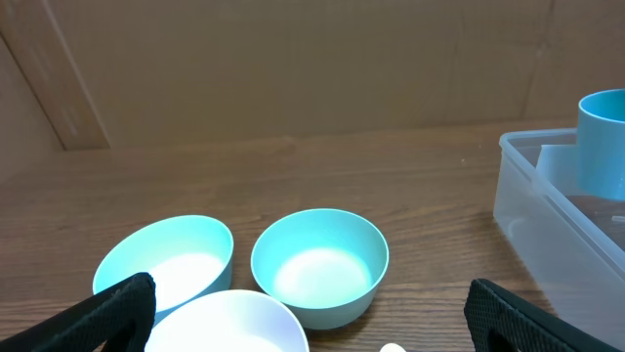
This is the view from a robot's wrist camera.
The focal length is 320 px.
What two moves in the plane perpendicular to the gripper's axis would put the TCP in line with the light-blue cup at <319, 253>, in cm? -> right by 0.6 cm, then down by 14.6 cm
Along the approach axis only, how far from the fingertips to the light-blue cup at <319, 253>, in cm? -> 19.2 cm
